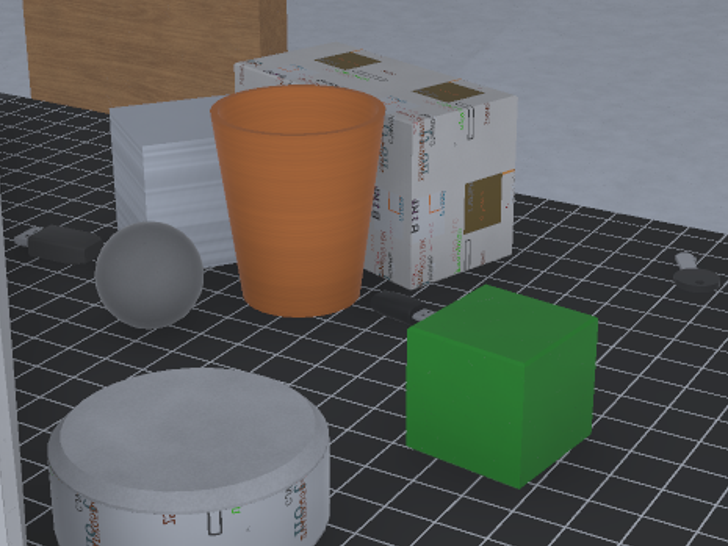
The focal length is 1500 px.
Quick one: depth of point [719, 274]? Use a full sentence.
Relative to the camera, point [719, 274] sits at a depth of 0.652 m.

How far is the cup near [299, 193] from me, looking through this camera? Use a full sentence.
The camera depth at the cup near [299, 193] is 0.584 m.

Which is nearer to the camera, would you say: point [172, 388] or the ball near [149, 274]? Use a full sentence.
Comparing how far point [172, 388] and the ball near [149, 274] are from the camera, the nearer is point [172, 388].

